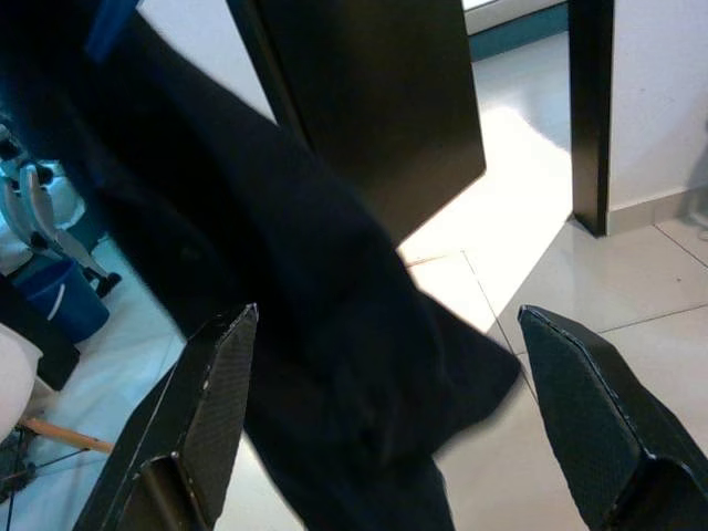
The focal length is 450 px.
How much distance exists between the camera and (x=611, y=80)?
3.398 ft

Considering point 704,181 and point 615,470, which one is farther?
point 704,181

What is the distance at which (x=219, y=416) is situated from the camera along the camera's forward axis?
81mm

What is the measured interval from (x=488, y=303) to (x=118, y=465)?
1190 mm

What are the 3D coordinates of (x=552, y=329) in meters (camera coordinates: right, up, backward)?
(0.043, -0.015, -0.096)

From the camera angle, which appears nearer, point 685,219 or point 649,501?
point 649,501

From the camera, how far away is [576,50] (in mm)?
1072

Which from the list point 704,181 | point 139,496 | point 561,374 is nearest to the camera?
point 139,496

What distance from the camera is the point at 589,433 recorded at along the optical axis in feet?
0.258

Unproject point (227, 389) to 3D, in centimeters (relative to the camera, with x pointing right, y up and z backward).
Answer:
(-2.5, -2.6, -8.6)

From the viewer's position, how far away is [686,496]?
0.220 feet

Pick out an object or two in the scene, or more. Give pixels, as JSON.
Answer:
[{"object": "dark garment", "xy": [310, 322]}]

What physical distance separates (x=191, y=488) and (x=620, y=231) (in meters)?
1.366

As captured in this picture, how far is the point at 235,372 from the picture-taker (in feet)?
0.299

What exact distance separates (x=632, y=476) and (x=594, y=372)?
17 mm

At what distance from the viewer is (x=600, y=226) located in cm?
121.3

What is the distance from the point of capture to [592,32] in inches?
39.57
